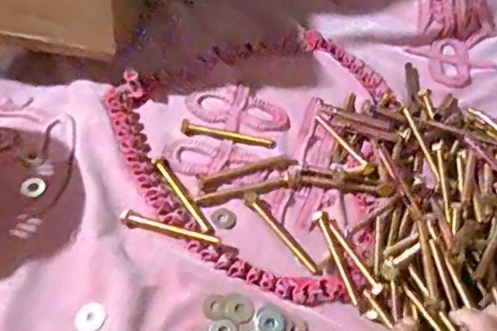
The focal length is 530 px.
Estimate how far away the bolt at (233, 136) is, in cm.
61.1
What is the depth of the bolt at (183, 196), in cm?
57.1
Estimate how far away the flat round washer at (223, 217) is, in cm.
55.6
